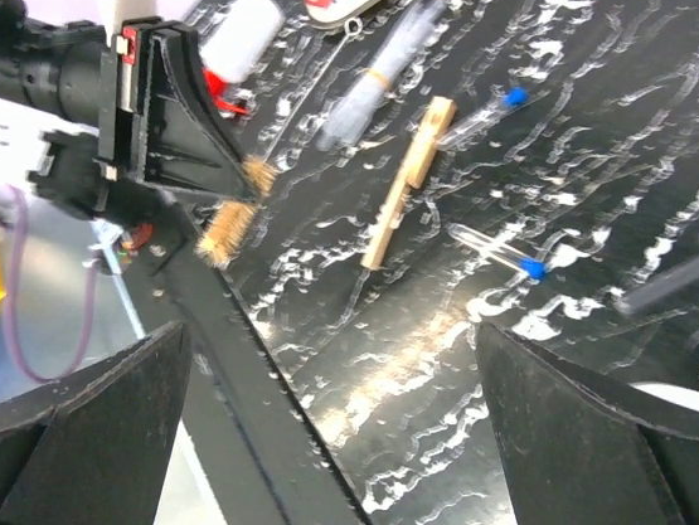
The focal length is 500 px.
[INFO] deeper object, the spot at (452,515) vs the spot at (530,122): The spot at (530,122).
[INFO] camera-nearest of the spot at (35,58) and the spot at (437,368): The spot at (35,58).
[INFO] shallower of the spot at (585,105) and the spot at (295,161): The spot at (585,105).
